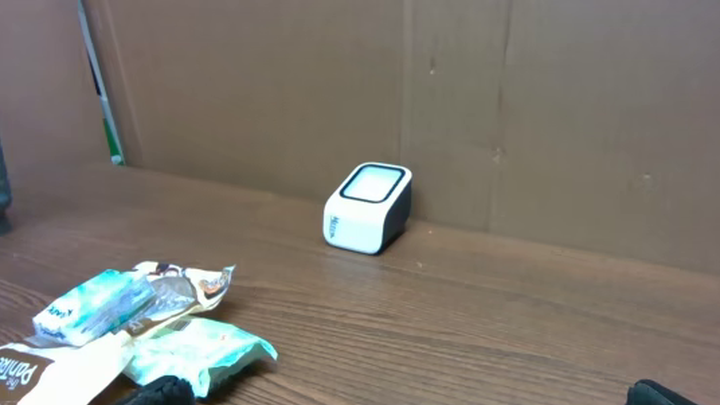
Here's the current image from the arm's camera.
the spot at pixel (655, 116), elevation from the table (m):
0.186
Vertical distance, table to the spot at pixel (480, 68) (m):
0.225
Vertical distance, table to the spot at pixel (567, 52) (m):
0.250
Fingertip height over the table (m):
0.187
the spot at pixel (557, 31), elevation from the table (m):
0.272
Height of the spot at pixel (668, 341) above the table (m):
0.000
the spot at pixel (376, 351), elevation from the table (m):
0.000
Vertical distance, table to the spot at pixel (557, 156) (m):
0.124
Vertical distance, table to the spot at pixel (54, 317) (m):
0.052
